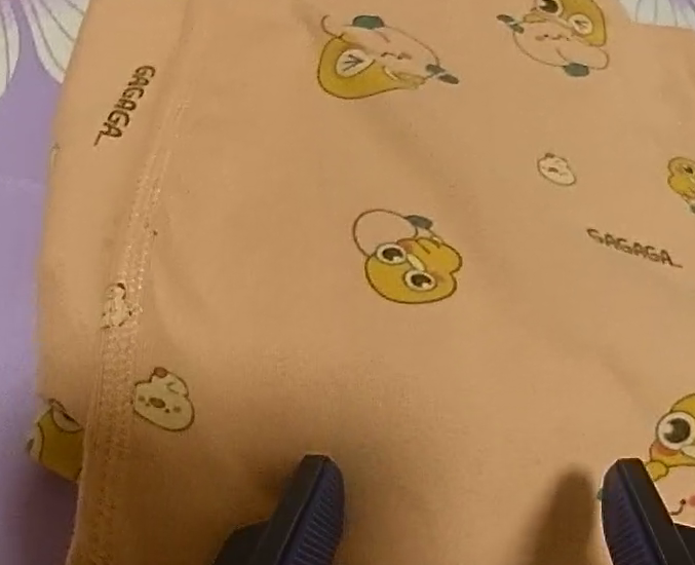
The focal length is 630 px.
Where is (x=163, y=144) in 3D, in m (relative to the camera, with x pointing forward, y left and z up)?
(0.150, 0.046, 0.034)

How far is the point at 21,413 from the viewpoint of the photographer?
12.3cm

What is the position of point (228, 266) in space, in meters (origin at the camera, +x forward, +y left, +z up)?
(0.139, 0.027, 0.004)

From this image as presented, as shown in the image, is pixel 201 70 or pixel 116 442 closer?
pixel 116 442

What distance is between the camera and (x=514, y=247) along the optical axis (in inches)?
6.07

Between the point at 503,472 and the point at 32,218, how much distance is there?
127 millimetres

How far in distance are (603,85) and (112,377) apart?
0.616 feet

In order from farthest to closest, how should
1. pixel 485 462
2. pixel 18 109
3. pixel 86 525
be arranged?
pixel 18 109 > pixel 485 462 > pixel 86 525

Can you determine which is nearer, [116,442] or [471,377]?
[116,442]

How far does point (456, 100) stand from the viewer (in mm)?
183

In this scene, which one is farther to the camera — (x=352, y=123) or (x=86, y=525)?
(x=352, y=123)

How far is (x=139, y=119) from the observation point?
15.3 cm

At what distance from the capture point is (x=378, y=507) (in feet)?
0.379

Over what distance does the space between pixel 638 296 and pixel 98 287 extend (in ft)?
0.436

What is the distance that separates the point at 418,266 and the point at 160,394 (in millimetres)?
65

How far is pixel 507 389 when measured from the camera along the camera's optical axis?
131mm

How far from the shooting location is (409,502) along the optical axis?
117mm

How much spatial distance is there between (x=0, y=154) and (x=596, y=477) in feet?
0.563

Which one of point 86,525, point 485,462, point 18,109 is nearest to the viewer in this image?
point 86,525

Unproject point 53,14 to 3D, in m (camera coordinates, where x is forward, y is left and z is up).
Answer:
(0.184, 0.103, 0.089)

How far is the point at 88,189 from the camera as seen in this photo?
0.138 m

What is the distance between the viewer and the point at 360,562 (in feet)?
0.363

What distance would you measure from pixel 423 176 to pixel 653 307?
0.071 meters
